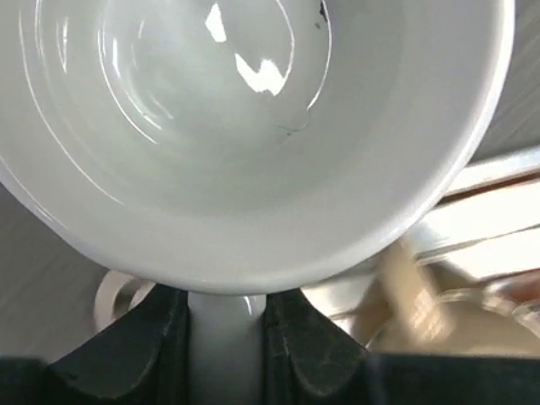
What is the depth value of the point at (8, 346) in mm? Roughly is fine. About 341 mm from the camera.
Work out how far the white mug at (223, 84) is from the camera's viewpoint. Give it in mm. Roughly is fine. I'd say 119 mm.
How do the point at (48, 107) and the point at (77, 300) compare, which is closer to the camera? The point at (48, 107), I think.
Tell me the distance from the viewpoint to the point at (0, 340). Give it in mm. Roughly is fine. Roughly 341 mm from the viewpoint.
